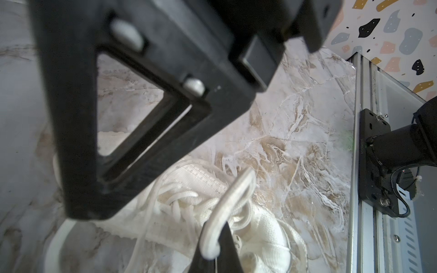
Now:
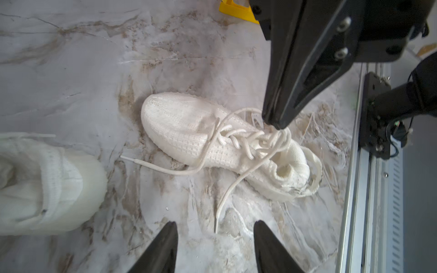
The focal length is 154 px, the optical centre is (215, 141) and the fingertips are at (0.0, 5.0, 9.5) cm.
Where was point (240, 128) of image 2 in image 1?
[192, 188]
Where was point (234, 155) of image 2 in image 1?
[178, 230]
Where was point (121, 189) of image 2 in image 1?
out of view
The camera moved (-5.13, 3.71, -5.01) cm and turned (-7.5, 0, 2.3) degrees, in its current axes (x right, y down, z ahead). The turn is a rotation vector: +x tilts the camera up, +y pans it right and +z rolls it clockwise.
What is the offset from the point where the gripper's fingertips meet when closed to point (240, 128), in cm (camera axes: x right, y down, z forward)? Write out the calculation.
Same point in image 1: (192, 188)
Lens distortion: small
Without the rotation = (192, 188) rotated by (7.5, 0, -2.3) degrees = (194, 168)
Parallax in x = 194 - 240 = -46 px
Pixels from centre = 194 - 215 = -21 px
Depth = (focal length × move right - pixels from centre × move ahead) / parallax = (154 × (-5.13) - (-21) × (-5.01)) / (-46) = (-790.02 - 105.21) / (-46) = -895.23 / (-46) = 19.5 cm
Right of the camera = (x - centre x) × depth / focal length = (240 - 215) × 19.5 / 154 = 3.2 cm
Down from the camera = (y - centre y) × depth / focal length = (128 - 141) × 19.5 / 154 = -1.6 cm
Offset = (right, down, depth) - fingertips = (3.2, -1.6, 19.5) - (0.0, 5.0, 9.5) = (3.2, -6.6, 10.0) cm
Is that point where the fingertips would close? no
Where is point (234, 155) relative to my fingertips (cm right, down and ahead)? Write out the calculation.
Same point in image 1: (178, 230)
Lens distortion: small
Without the rotation = (178, 230) rotated by (7.5, 0, -2.3) degrees = (183, 206)
Parallax in x = 183 - 234 = -51 px
Pixels from centre = 183 - 215 = -32 px
Depth = (focal length × move right - pixels from centre × move ahead) / parallax = (154 × (-5.13) - (-32) × (-5.01)) / (-51) = (-790.02 - 160.32) / (-51) = -950.34 / (-51) = 18.6 cm
Right of the camera ≈ 2.3 cm
Down from the camera ≈ 1.5 cm
Offset = (right, down, depth) - fingertips = (2.3, 1.5, 18.6) - (0.0, 5.0, 9.5) = (2.3, -3.5, 9.1) cm
Is that point where the fingertips would close? no
